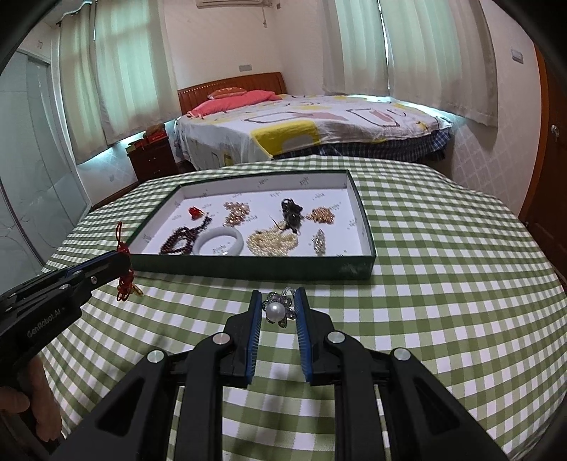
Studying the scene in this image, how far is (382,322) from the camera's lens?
172 mm

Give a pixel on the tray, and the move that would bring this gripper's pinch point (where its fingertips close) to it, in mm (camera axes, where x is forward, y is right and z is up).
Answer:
[367, 232], offset (96, 99, 49)

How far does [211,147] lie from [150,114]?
1702 mm

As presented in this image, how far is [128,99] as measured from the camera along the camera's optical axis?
152.9 centimetres

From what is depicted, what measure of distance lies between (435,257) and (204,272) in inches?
11.07

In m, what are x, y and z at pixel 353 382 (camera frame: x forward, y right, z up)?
(0.051, 0.022, -0.040)

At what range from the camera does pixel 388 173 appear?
44.8 centimetres

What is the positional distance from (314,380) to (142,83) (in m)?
2.719

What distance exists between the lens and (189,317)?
205mm

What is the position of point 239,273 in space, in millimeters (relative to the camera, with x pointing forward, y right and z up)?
(230, -41, -32)

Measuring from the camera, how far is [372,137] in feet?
2.384

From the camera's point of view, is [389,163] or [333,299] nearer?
[333,299]

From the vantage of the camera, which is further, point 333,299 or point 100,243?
point 100,243

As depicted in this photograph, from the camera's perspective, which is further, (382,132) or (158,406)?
(382,132)

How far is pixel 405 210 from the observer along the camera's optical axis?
296 mm

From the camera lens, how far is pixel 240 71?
2.059m

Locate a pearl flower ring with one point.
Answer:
(277, 311)

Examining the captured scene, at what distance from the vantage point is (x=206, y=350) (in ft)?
0.220

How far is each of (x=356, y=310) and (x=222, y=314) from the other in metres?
0.130
